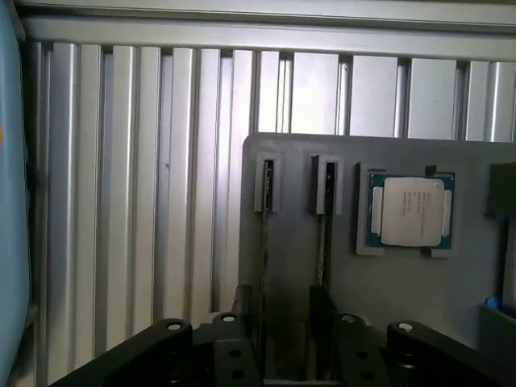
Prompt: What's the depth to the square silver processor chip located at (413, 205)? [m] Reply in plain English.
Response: It's about 0.193 m away.

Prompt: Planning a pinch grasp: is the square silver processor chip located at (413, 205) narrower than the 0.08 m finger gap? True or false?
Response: True

